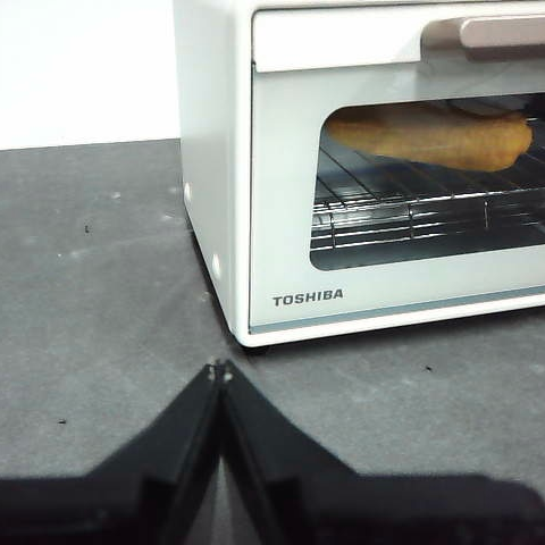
Looking through the camera, the handle @ (502, 36) is about 20 cm away.
The left-right offset of the handle @ (502, 36) with respect to the end effector is 11 cm to the right.
